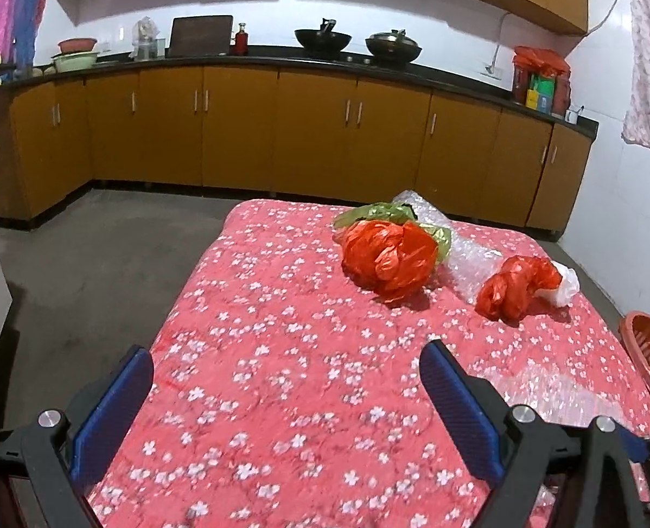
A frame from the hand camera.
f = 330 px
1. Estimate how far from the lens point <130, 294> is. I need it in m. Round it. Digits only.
1.03
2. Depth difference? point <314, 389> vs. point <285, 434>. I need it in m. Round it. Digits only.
0.04
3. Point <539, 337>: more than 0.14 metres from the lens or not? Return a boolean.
True
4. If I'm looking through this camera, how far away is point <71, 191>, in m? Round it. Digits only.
1.48
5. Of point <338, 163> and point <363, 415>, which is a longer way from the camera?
point <338, 163>
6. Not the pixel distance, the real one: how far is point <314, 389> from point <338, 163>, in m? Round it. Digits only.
1.55
